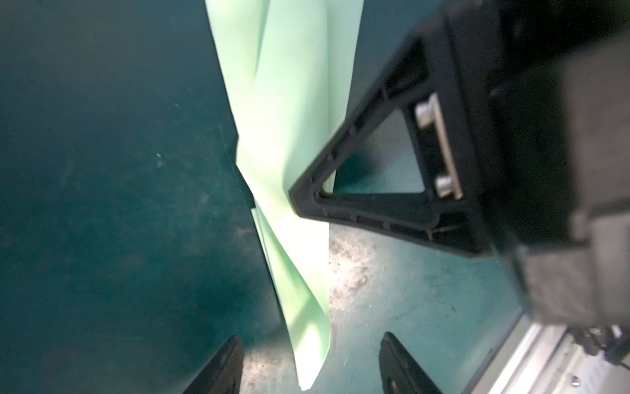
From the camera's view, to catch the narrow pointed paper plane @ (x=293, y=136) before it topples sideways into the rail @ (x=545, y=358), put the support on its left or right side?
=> Right.
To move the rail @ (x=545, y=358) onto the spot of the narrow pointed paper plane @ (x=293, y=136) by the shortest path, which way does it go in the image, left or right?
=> Left.
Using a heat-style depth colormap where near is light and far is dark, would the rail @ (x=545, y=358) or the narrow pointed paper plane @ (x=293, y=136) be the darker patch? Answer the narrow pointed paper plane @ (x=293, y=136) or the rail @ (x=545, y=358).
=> The rail.
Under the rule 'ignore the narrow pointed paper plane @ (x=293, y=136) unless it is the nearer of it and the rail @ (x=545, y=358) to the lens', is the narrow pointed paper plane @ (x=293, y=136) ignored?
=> No.
